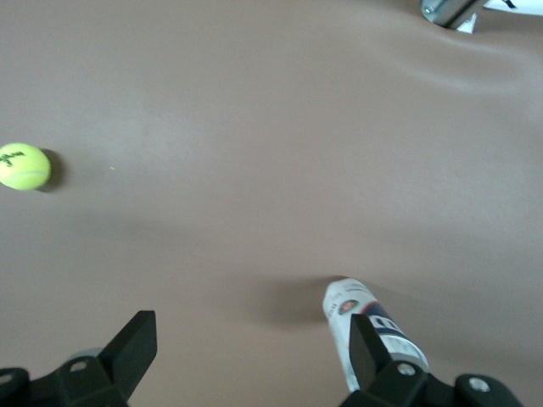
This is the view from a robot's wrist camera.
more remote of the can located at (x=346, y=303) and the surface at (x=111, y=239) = The surface at (x=111, y=239).
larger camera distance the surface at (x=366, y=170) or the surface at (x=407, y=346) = The surface at (x=366, y=170).
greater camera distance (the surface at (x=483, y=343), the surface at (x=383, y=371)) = The surface at (x=483, y=343).
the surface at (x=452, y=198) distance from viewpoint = 0.499 meters.
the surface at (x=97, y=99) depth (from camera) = 0.508 meters.
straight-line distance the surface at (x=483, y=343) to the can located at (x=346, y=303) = 0.272 meters.
